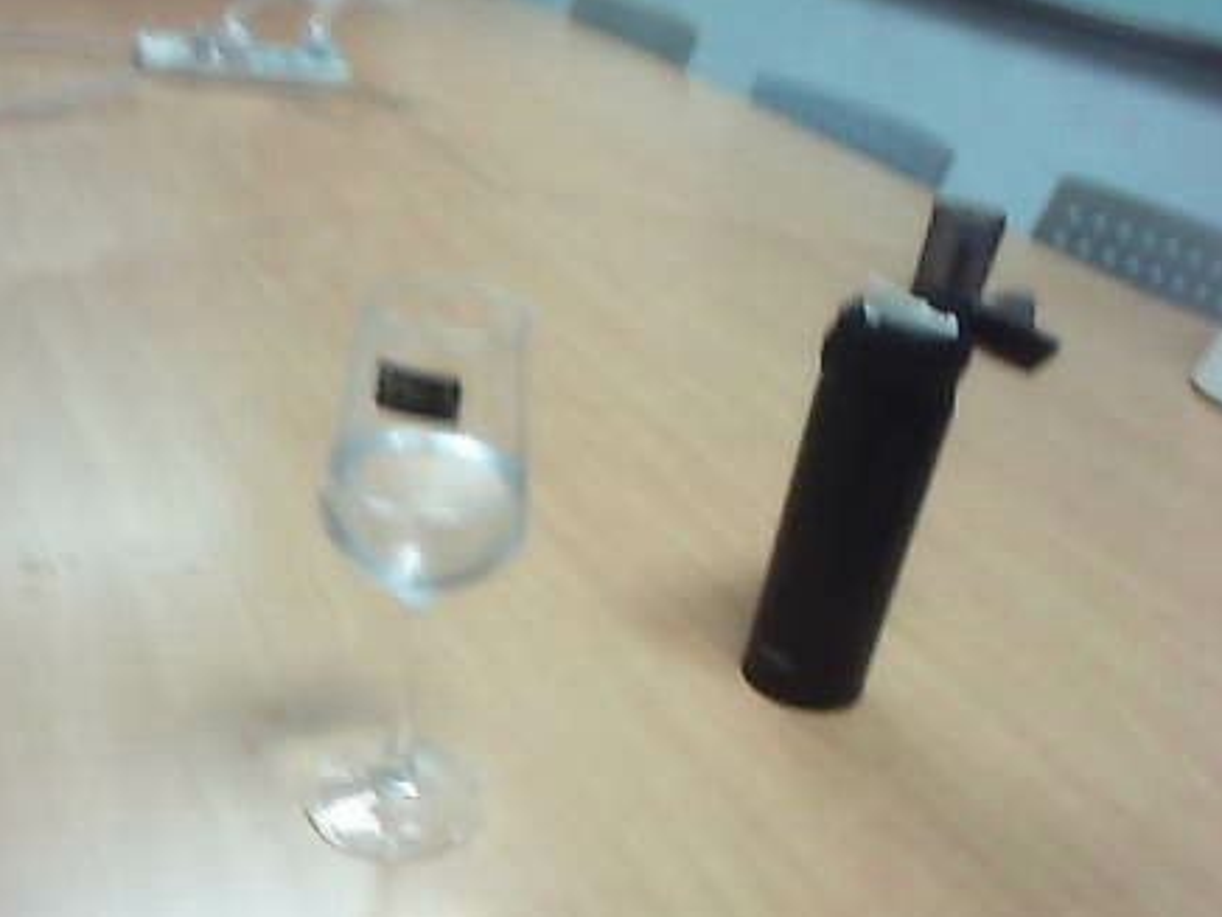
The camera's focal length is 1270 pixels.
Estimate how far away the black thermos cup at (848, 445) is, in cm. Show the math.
Physical span ~ 6.0 cm
Edges: (805, 431), (930, 471)
Span in pixels = sqrt((930 - 805)**2 + (471 - 431)**2) = 131 px
Depth = focal length * physical span / span in pixels = 1270 * 6.0 / 131 = 58.2 cm
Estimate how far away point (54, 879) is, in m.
0.476
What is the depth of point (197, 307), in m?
1.011
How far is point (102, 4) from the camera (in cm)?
208.1
